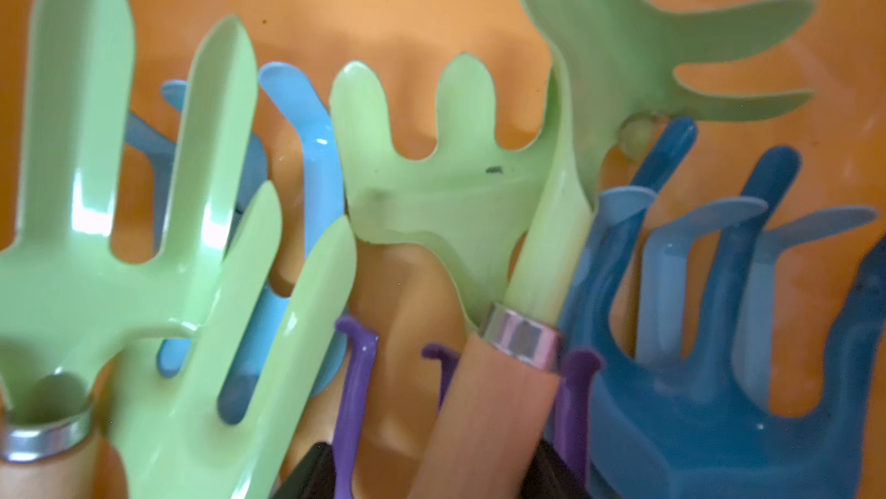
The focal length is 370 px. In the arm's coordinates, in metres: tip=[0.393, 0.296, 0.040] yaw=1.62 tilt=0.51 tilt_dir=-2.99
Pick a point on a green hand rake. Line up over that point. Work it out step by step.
Green hand rake: pixel (637, 34)
Where the gripper would land: (435, 462)
Error right in the picture ≈ 0.048 m
Error up in the picture ≈ 0.100 m
Picture right, in the arm's axes = (cos(yaw), sin(yaw)) = (cos(1.62), sin(1.62)) = (-0.049, 0.999)
Picture up, in the arm's axes = (-sin(yaw), cos(yaw)) = (-0.999, -0.049)
Move = error right * picture right + error up * picture up = 0.048 * (-0.049, 0.999) + 0.100 * (-0.999, -0.049) = (-0.102, 0.043) m
New position = tip + move = (0.393, 0.296) + (-0.102, 0.043) = (0.291, 0.339) m
Length of the move = sqrt((-0.102)^2 + 0.043^2) = 0.111 m
Lined up already (within 0.02 m)? 0.111 >= 0.02, so no
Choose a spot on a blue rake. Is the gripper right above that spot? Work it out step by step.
Blue rake: pixel (722, 465)
Where the gripper would land: (435, 462)
Error right in the picture ≈ 0.075 m
Error up in the picture ≈ 0.000 m
Picture right, in the arm's axes = (cos(yaw), sin(yaw)) = (cos(1.62), sin(1.62)) = (-0.049, 0.999)
Picture up, in the arm's axes = (-sin(yaw), cos(yaw)) = (-0.999, -0.049)
Move = error right * picture right + error up * picture up = 0.075 * (-0.049, 0.999) + 0.000 * (-0.999, -0.049) = (-0.004, 0.075) m
New position = tip + move = (0.393, 0.296) + (-0.004, 0.075) = (0.389, 0.371) m
Length of the move = sqrt((-0.004)^2 + 0.075^2) = 0.075 m
Lined up (within 0.02 m)? 0.075 >= 0.02, so no
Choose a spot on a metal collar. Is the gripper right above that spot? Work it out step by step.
Metal collar: pixel (524, 335)
Where the gripper would land: (435, 462)
Error right in the picture ≈ 0.018 m
Error up in the picture ≈ 0.034 m
Picture right, in the arm's axes = (cos(yaw), sin(yaw)) = (cos(1.62), sin(1.62)) = (-0.049, 0.999)
Picture up, in the arm's axes = (-sin(yaw), cos(yaw)) = (-0.999, -0.049)
Move = error right * picture right + error up * picture up = 0.018 * (-0.049, 0.999) + 0.034 * (-0.999, -0.049) = (-0.035, 0.016) m
New position = tip + move = (0.393, 0.296) + (-0.035, 0.016) = (0.358, 0.312) m
Length of the move = sqrt((-0.035)^2 + 0.016^2) = 0.038 m
Lined up (within 0.02 m)? 0.038 >= 0.02, so no
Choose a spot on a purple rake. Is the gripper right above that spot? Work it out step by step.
Purple rake: pixel (345, 472)
Where the gripper would land: (435, 462)
Error right in the picture ≈ -0.025 m
Error up in the picture ≈ -0.007 m
Picture right, in the arm's axes = (cos(yaw), sin(yaw)) = (cos(1.62), sin(1.62)) = (-0.049, 0.999)
Picture up, in the arm's axes = (-sin(yaw), cos(yaw)) = (-0.999, -0.049)
Move = error right * picture right + error up * picture up = -0.025 * (-0.049, 0.999) + (-0.007) * (-0.999, -0.049) = (0.008, -0.025) m
New position = tip + move = (0.393, 0.296) + (0.008, -0.025) = (0.401, 0.271) m
Length of the move = sqrt(0.008^2 + (-0.025)^2) = 0.026 m
Lined up (within 0.02 m)? 0.026 >= 0.02, so no
